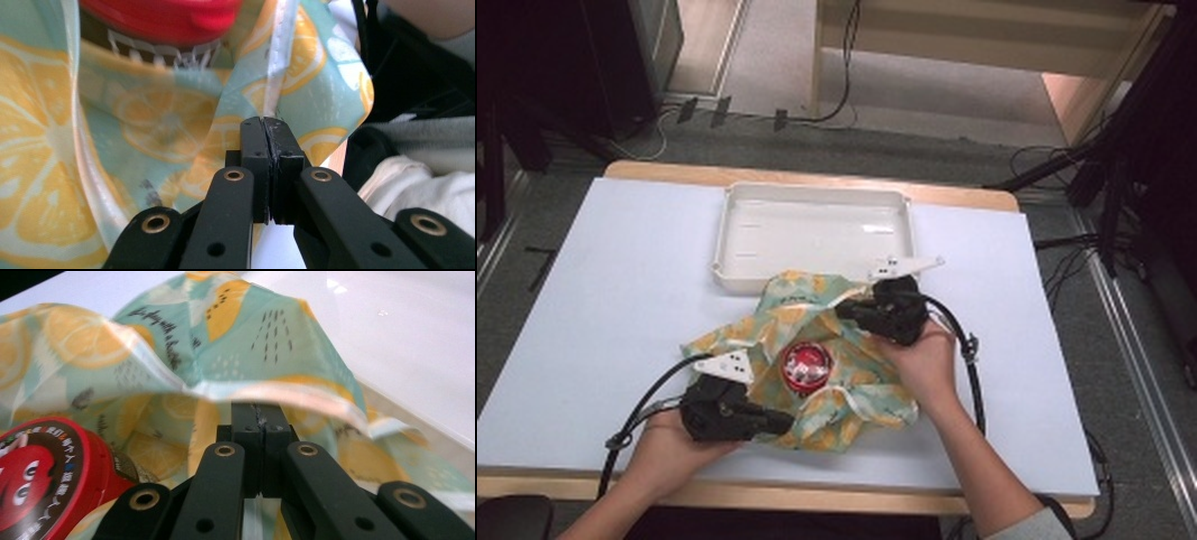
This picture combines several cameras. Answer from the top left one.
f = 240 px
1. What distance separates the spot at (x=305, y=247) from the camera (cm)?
The depth of the spot at (x=305, y=247) is 7.5 centimeters.
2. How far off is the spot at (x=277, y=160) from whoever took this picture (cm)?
The camera sees the spot at (x=277, y=160) at a depth of 8.3 centimeters.
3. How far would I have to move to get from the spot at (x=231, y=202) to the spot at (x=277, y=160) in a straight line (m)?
The spot at (x=231, y=202) and the spot at (x=277, y=160) sit about 0.026 meters from each other.
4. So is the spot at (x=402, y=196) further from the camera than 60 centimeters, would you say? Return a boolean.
False
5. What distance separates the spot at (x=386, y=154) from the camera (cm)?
Relative to the camera, the spot at (x=386, y=154) sits at a depth of 31.4 centimeters.
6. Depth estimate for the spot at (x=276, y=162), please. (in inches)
Seen from the camera, the spot at (x=276, y=162) lies at a depth of 3.3 inches.
